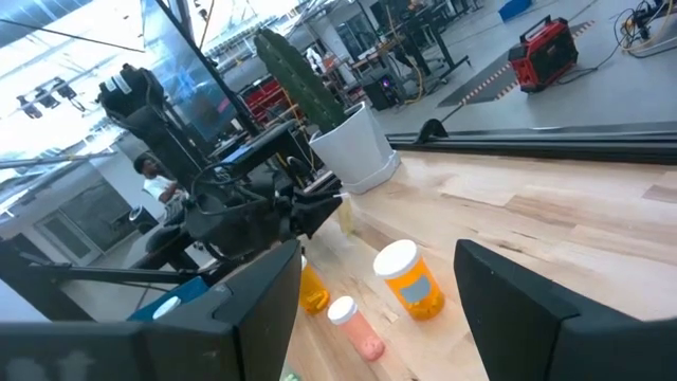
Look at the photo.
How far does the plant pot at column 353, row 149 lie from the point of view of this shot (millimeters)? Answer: The camera is 648 mm from the plant pot at column 353, row 149.
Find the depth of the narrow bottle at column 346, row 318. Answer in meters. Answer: Estimated at 0.30 m.
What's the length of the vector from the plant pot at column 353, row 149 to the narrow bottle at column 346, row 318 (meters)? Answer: approx 0.40 m
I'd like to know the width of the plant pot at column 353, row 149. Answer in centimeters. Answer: 12 cm wide.
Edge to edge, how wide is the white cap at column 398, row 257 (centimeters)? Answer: It measures about 5 cm.
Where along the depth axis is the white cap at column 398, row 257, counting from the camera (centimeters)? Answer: 31 cm or so.
